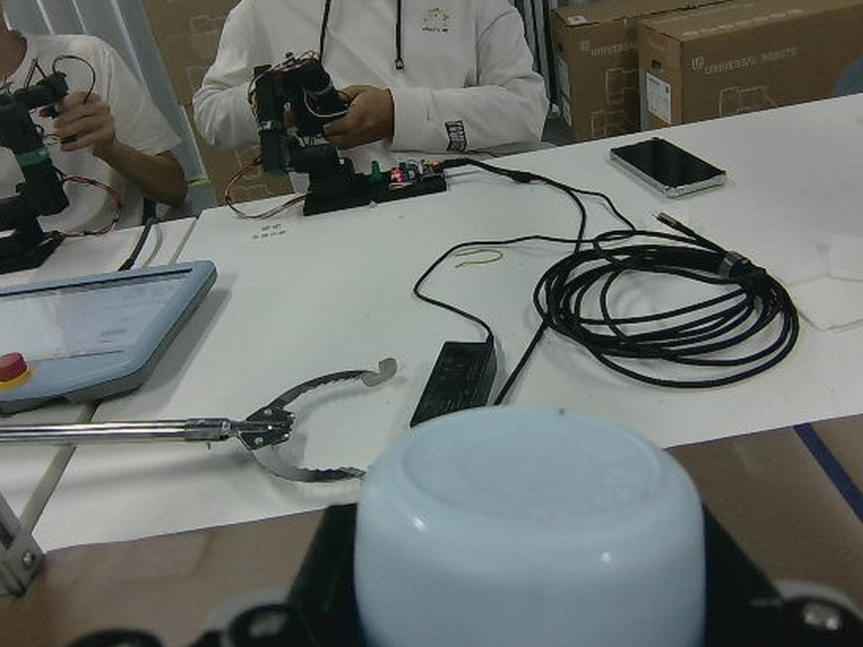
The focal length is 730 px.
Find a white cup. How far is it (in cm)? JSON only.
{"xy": [518, 529], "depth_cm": 10.3}
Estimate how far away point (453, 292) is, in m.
0.77
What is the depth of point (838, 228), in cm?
75.3
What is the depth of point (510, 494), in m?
0.11
